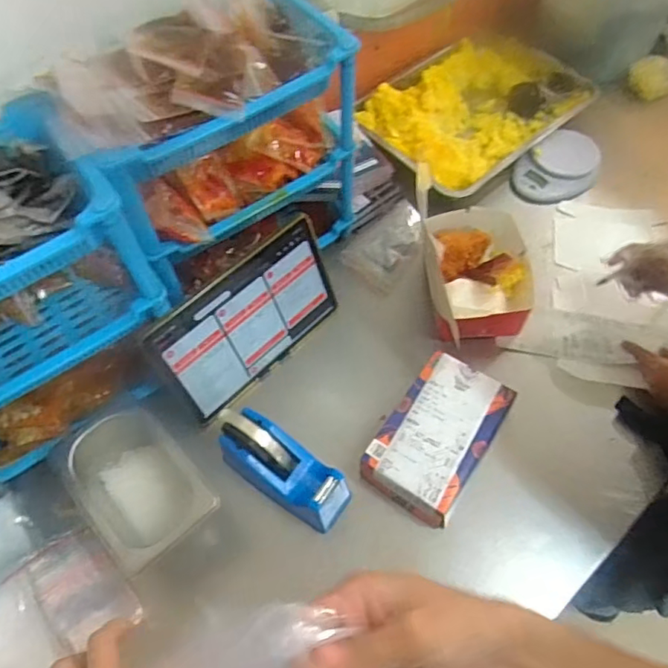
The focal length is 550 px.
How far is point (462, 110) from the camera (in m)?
0.953
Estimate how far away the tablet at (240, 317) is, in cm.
70.4
